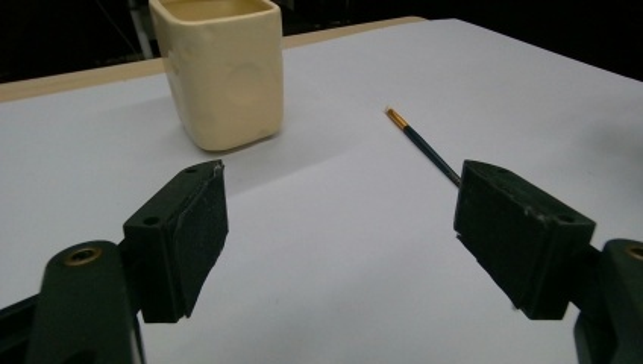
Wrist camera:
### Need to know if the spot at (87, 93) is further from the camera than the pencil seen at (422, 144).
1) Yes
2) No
1

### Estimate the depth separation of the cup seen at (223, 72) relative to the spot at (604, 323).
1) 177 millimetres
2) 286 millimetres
1

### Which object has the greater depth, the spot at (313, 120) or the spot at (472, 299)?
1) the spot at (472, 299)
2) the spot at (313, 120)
2

